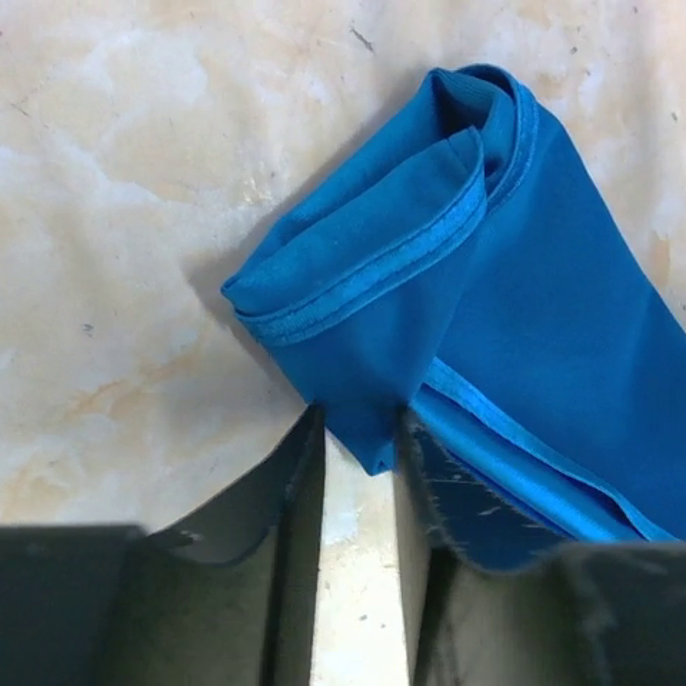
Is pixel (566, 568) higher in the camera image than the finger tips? no
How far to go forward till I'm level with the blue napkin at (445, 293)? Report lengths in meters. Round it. about 0.02 m
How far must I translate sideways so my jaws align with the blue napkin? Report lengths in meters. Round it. 0.02 m to the right
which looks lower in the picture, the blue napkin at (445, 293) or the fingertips the fingertips
